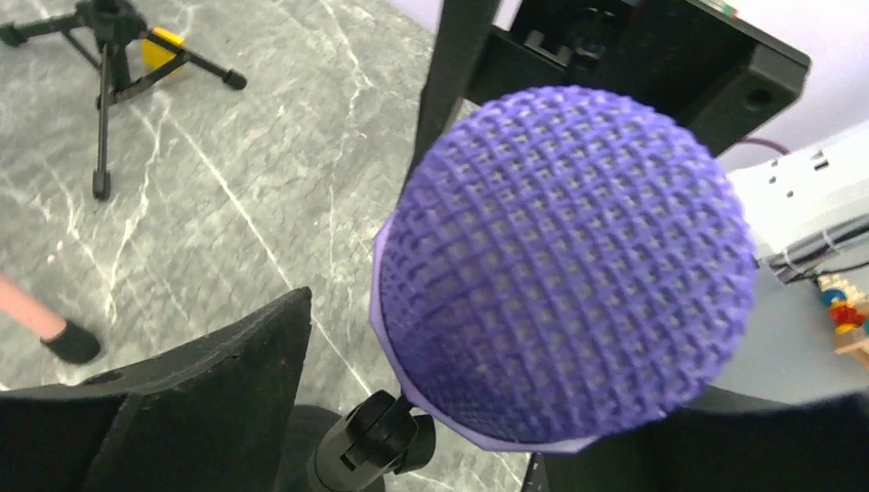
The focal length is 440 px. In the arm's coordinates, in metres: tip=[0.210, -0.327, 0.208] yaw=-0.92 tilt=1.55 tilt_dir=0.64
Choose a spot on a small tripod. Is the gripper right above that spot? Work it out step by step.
Small tripod: pixel (116, 23)
Spot straight below the gripper: (316, 437)
Error right in the picture: about -0.195 m
Error up in the picture: about 0.231 m
Picture right, in the arm's axes = (cos(yaw), sin(yaw)) = (cos(-0.92), sin(-0.92)) = (0.606, -0.796)
Picture up, in the arm's axes = (-sin(yaw), cos(yaw)) = (0.796, 0.606)
Move = error right * picture right + error up * picture up = -0.195 * (0.606, -0.796) + 0.231 * (0.796, 0.606) = (0.066, 0.295) m
New position = tip + move = (0.210, -0.327) + (0.066, 0.295) = (0.276, -0.032) m
Length of the move = sqrt(0.066^2 + 0.295^2) = 0.302 m
Lined up (within 0.02 m)? 0.302 >= 0.02, so no
